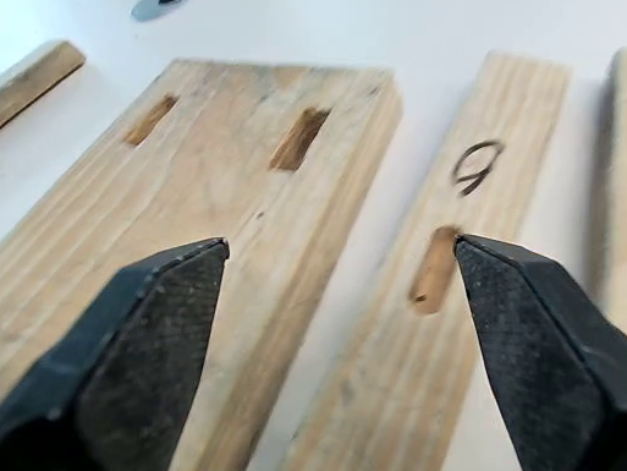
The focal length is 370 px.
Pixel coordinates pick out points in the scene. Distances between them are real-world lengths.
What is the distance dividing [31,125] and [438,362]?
0.334 metres

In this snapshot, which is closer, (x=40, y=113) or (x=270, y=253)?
(x=270, y=253)

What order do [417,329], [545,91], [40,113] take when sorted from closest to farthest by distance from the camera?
[417,329] < [545,91] < [40,113]

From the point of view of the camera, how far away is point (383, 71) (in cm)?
17.8

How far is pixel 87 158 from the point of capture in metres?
0.202

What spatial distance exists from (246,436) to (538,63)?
0.200 meters

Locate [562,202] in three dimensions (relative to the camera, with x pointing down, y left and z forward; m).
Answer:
(-0.013, -0.097, 0.140)

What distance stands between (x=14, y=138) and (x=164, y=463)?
312mm

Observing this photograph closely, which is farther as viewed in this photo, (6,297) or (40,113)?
(40,113)

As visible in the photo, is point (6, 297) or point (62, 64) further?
point (62, 64)

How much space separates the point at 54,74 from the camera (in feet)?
1.019

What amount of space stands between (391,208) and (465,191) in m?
0.032

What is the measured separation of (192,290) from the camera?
8.2 cm

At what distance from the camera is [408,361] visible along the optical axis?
109mm

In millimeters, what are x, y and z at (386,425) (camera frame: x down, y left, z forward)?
(52, -20, 101)

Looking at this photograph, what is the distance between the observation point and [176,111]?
20.4 cm

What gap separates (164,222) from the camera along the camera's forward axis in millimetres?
161

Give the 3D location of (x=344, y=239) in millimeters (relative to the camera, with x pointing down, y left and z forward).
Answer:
(1, -13, 154)

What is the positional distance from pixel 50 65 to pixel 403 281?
338 millimetres

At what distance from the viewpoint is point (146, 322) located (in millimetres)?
65

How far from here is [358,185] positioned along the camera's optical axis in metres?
0.161

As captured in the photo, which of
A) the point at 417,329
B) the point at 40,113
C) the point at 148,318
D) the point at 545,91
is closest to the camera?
the point at 148,318

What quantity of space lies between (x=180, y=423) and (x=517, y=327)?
6.8cm
